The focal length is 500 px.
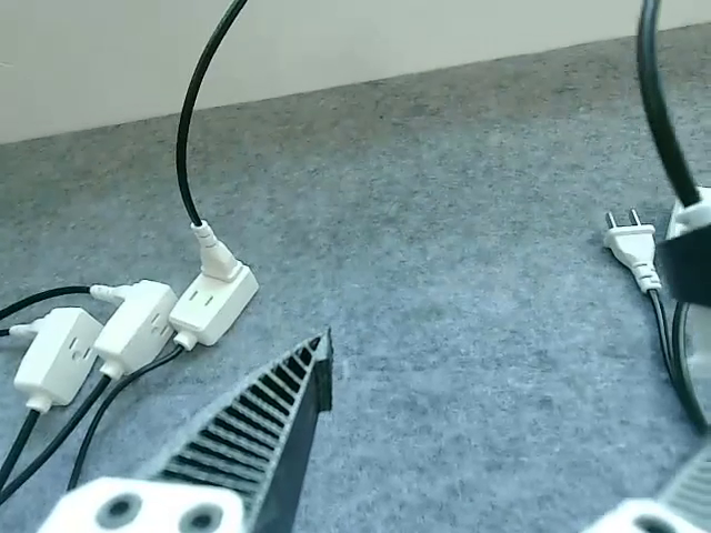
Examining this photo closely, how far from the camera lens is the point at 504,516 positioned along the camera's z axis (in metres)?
0.198

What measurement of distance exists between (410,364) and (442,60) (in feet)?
0.986

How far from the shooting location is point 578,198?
30.1 cm

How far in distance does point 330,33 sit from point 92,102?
9.27 inches

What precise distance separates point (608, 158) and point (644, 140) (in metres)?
0.028

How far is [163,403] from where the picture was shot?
0.889 ft

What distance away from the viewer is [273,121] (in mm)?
447

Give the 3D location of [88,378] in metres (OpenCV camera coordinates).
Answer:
(-0.152, 0.063, 0.289)

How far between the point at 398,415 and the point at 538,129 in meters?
0.231

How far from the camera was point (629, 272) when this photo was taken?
0.849ft

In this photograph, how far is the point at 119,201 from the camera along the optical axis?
415mm

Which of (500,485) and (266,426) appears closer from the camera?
(266,426)

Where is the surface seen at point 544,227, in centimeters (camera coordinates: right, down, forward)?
(11.1, -2.3, 29.2)

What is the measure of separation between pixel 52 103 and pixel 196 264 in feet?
0.893

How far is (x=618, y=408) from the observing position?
21.6 cm

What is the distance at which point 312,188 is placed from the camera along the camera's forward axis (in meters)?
0.367

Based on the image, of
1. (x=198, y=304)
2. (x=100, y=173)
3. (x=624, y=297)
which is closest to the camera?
(x=624, y=297)

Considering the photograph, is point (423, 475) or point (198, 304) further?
point (198, 304)

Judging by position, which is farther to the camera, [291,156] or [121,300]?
[291,156]

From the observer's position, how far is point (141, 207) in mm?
402

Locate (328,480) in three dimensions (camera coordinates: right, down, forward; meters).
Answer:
(-0.011, 0.095, 0.224)

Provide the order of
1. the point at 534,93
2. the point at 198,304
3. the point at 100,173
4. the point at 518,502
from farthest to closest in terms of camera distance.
the point at 100,173
the point at 534,93
the point at 198,304
the point at 518,502

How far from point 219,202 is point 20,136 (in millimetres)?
274
